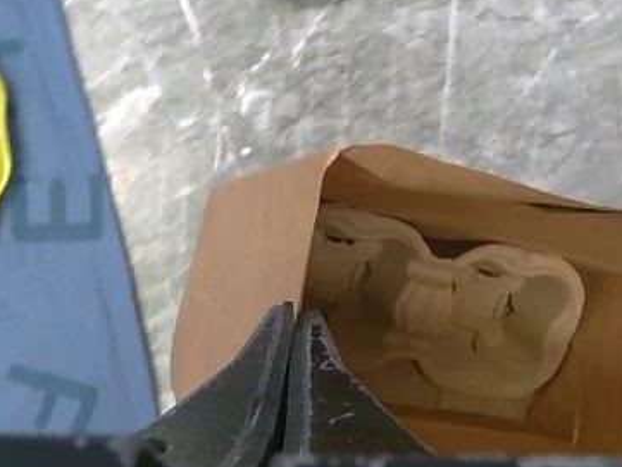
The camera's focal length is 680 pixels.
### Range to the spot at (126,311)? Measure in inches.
Roughly 17.0 in from the viewpoint.

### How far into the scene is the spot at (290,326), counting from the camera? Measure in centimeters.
About 13.0 cm from the camera.

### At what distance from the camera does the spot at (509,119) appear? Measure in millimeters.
Estimated at 493 mm.

